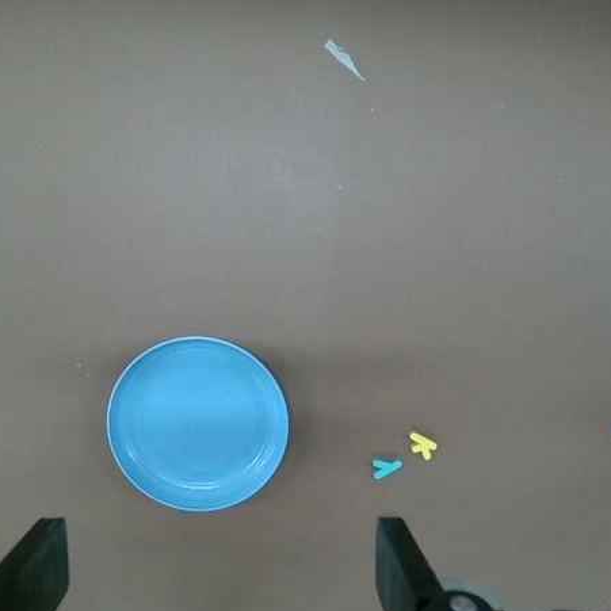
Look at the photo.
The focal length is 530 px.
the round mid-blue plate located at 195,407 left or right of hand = left
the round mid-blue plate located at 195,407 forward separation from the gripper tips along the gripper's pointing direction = 41.7 centimetres
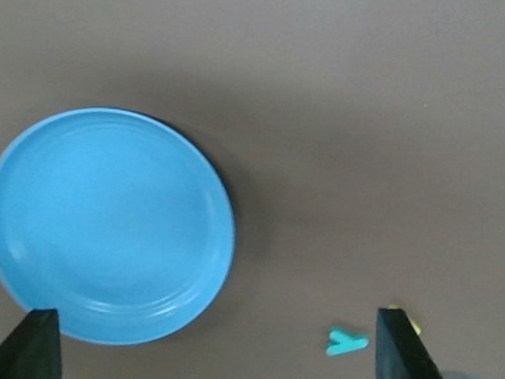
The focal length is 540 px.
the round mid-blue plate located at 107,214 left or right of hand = left
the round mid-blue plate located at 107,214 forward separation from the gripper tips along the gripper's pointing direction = 27.3 centimetres
